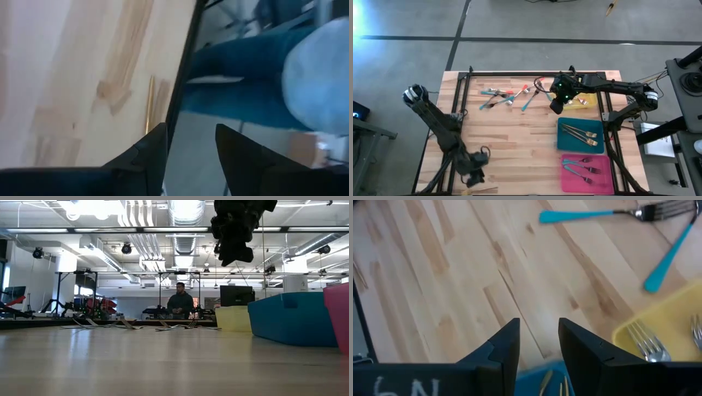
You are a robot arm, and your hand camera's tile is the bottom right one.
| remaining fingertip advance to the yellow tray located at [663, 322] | 107 mm |
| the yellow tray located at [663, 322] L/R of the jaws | right |
